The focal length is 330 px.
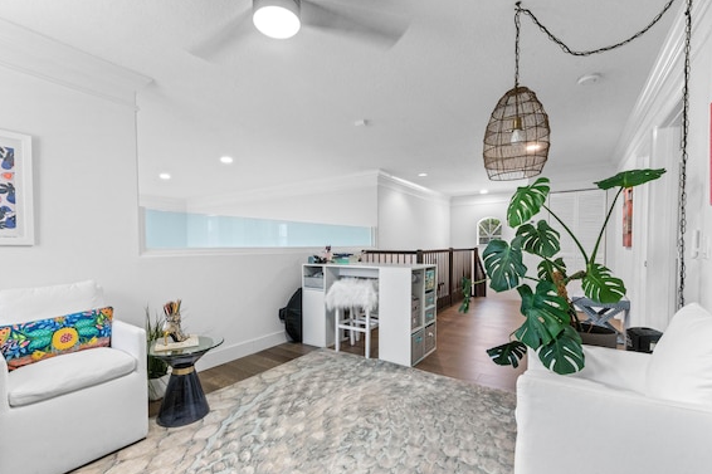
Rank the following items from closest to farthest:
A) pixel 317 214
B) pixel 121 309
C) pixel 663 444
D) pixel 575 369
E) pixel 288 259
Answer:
pixel 663 444 < pixel 575 369 < pixel 121 309 < pixel 288 259 < pixel 317 214

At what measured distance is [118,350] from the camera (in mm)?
1950

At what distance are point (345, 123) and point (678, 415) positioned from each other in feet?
10.9

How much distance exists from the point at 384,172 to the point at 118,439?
195 inches

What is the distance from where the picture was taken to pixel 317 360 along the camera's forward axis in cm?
317

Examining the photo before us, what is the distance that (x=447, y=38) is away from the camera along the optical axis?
2.14m

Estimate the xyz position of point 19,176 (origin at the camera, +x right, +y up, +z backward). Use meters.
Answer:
(-2.15, 0.38, -2.00)

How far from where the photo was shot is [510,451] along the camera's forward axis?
181cm

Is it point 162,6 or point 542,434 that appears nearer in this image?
point 542,434

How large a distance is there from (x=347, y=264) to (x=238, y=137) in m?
2.11

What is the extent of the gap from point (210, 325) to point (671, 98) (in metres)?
4.09

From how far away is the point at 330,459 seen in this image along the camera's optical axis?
1730mm

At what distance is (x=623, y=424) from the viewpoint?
1086mm

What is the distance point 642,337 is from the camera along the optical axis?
199 centimetres

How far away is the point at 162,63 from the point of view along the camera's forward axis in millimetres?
2376

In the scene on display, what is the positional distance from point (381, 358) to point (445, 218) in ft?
19.9

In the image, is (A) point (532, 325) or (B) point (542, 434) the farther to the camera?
(A) point (532, 325)

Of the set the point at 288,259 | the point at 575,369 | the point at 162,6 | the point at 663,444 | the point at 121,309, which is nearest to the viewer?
the point at 663,444

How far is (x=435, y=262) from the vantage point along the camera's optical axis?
5.65m

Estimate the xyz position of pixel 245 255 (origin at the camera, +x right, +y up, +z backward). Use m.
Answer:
(-1.16, -0.20, -3.37)

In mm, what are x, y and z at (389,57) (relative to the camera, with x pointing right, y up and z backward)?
(231, 1276, -2352)

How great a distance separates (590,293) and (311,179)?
5275mm

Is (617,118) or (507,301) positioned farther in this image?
(507,301)
